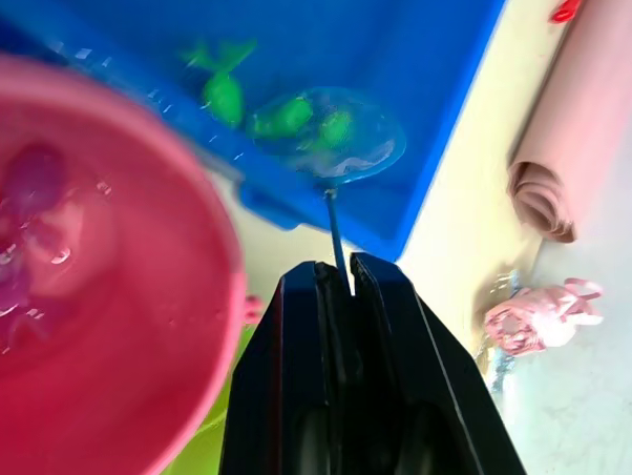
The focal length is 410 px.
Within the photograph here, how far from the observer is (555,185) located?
1.484 feet

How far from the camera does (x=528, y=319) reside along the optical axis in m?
0.439

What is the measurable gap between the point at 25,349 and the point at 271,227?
0.398 feet

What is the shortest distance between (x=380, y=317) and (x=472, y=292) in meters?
0.450

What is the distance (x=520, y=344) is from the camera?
450 mm

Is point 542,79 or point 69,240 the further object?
point 542,79

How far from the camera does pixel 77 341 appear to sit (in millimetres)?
161

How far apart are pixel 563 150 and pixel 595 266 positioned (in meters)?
0.189

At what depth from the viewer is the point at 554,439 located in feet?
1.668

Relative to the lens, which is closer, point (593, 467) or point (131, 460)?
point (131, 460)

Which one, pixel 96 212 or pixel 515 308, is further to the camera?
pixel 515 308

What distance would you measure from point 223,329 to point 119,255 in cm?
6.7

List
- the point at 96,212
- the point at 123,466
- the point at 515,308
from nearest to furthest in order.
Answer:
the point at 123,466
the point at 96,212
the point at 515,308

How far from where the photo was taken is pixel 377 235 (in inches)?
7.84

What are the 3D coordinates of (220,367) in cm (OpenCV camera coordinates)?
(-2.9, 3.9, 12.4)

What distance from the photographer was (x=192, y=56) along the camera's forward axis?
0.592ft

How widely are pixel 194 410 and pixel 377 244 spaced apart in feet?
0.362

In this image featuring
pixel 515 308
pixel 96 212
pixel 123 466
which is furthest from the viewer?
pixel 515 308

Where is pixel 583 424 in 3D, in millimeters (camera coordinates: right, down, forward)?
(326, 227, 498)

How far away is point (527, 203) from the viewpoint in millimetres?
483

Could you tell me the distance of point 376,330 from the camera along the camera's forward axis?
6.6 centimetres

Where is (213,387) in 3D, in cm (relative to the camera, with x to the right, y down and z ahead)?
(-3.1, 4.5, 12.4)

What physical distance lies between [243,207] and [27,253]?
3.70 inches
